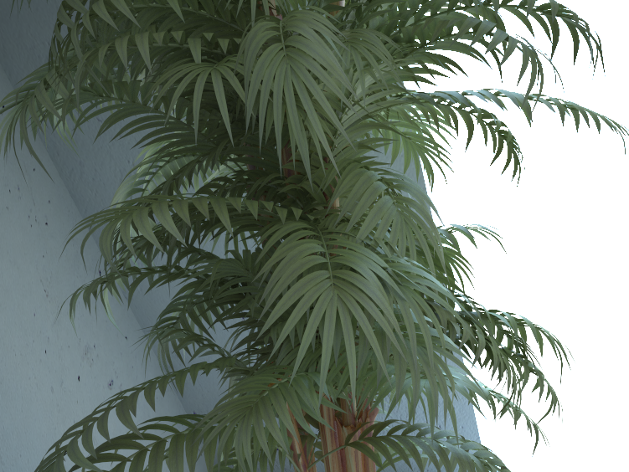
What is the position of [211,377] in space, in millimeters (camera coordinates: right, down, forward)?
(-388, 532, 2790)

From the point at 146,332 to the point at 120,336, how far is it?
0.16m

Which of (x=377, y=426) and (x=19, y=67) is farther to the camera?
(x=19, y=67)

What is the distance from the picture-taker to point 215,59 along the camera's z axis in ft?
3.51

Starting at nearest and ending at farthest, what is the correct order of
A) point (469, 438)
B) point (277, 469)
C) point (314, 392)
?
1. point (314, 392)
2. point (469, 438)
3. point (277, 469)

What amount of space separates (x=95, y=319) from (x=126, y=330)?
185mm

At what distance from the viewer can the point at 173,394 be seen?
2.86 m

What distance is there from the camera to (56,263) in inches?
90.1

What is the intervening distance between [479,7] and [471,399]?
57cm

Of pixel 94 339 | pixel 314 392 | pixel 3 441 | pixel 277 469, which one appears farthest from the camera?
pixel 277 469

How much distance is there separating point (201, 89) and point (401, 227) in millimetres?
291

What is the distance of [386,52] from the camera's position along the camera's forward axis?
94cm

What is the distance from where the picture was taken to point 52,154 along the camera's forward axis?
2.33 m

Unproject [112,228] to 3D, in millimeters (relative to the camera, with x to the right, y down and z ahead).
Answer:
(-225, -9, 837)

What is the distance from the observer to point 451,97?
4.16 ft

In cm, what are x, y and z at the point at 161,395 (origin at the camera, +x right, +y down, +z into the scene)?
(-57, 60, 277)

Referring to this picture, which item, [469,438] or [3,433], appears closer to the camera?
[3,433]

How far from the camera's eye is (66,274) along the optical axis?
233cm

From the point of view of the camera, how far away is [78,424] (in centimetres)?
94

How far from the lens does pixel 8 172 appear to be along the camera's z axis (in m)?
2.15

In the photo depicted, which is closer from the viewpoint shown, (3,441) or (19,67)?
(3,441)

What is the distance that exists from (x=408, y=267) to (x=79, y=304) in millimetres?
1744

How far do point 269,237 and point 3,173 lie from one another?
1251mm
